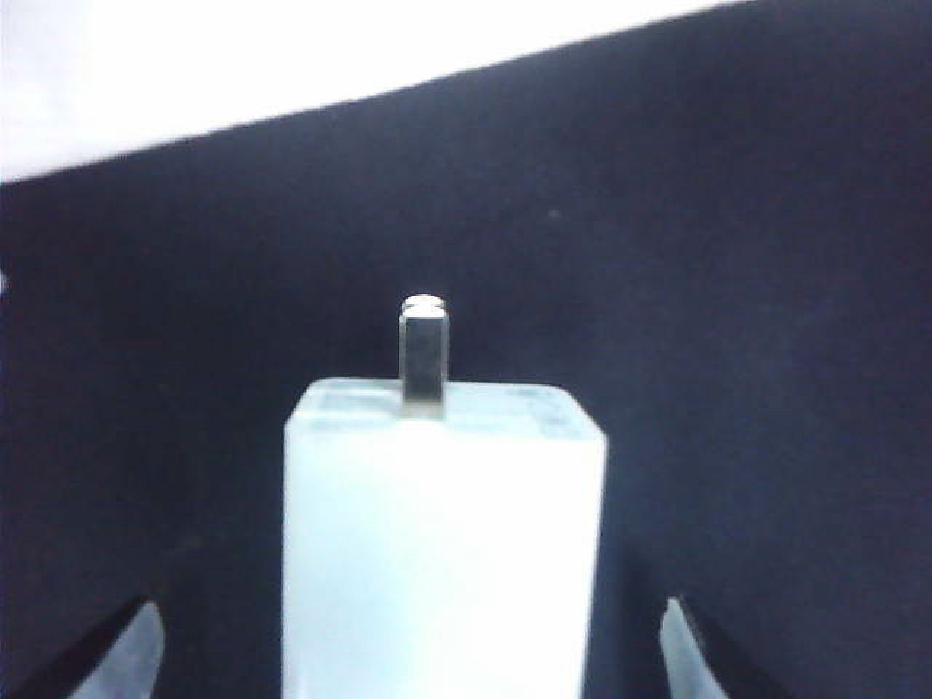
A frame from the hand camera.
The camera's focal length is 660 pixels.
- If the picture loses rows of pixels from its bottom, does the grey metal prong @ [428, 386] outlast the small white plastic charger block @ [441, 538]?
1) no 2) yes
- 2
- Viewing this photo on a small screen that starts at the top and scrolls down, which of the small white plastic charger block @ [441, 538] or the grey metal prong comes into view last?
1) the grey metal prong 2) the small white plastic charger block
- 2
